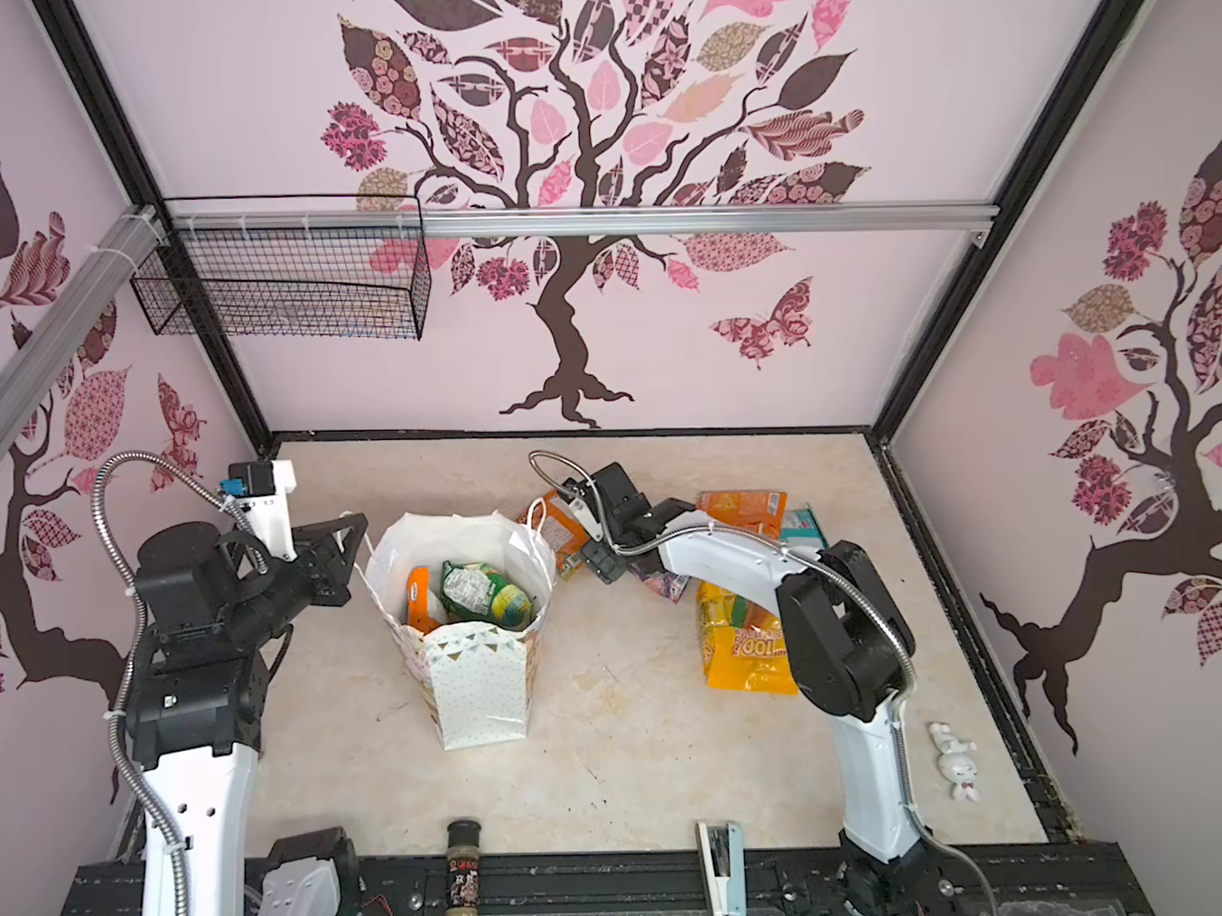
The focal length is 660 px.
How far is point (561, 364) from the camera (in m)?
1.177
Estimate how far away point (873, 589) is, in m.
0.574
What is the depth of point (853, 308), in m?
1.112
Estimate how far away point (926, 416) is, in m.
1.199
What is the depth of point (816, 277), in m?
1.054
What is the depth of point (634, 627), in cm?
97.7
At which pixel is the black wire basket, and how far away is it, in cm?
(245, 275), 97.4 cm
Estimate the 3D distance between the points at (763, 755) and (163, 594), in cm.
73.7
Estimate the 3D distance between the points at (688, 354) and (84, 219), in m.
0.893
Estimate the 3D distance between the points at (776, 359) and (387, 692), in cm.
86.4
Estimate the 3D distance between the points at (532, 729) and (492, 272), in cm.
68.8
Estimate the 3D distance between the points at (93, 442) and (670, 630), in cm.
81.1
